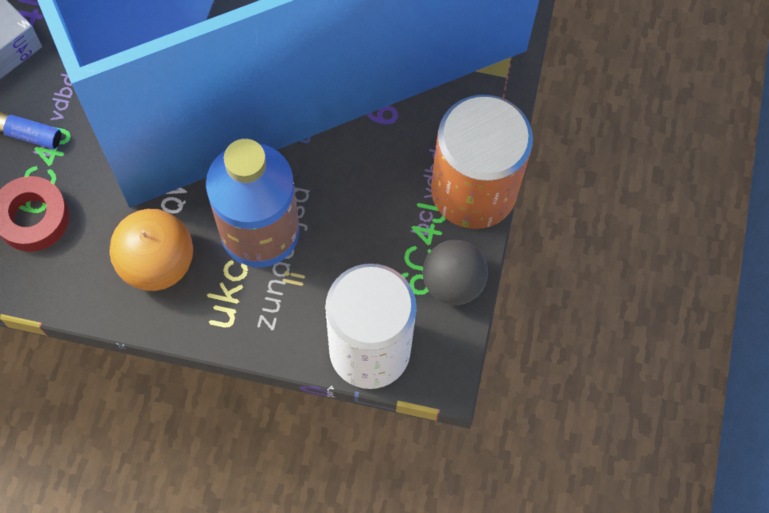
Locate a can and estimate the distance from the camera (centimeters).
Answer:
(370,325), 87.2 centimeters

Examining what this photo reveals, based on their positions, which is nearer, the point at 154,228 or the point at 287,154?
the point at 154,228

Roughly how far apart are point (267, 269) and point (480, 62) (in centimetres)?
26.5

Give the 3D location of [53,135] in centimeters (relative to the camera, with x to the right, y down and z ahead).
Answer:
(-28.4, -10.3, 103.5)

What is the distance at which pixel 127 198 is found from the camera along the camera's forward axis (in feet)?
3.330

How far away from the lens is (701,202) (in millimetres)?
1748

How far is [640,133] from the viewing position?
178.5 centimetres

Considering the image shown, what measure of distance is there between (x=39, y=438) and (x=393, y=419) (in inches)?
18.63

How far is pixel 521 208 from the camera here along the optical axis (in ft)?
5.708

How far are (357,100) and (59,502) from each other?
2.681 feet

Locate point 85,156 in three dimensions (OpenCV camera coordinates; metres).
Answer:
(-0.260, -0.087, 1.048)

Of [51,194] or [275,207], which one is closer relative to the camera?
[275,207]

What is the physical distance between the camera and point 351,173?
3.435 ft

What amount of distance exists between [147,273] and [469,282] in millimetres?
256

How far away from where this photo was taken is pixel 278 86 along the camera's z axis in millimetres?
955

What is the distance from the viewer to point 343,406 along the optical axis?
5.359 feet

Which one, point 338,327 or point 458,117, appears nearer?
point 338,327

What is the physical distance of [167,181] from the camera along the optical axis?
1.018 meters
